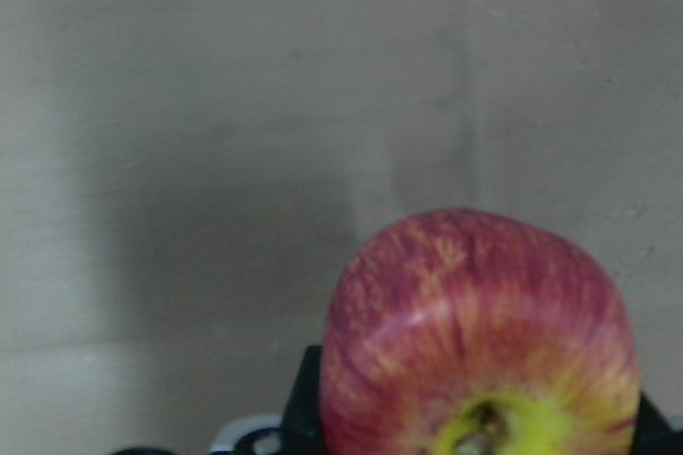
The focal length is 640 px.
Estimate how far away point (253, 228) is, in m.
0.195
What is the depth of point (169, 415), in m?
0.204
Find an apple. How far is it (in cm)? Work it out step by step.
Location: (479, 366)
Edge pixels: (322, 356), (635, 356)
Apparent span = 635 - 322 = 313 px
Actual span ~ 5.9 cm
Distance = focal length * actual span / apparent span = 640 * 5.9 / 313 = 12.1 cm
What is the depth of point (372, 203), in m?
0.195
